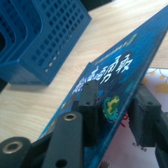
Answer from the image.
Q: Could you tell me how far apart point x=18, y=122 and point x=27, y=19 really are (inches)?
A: 10.7
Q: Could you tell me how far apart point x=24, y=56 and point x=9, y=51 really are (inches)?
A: 6.8
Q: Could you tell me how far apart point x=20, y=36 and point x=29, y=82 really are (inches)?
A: 6.5
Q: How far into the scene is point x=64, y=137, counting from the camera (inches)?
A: 2.3
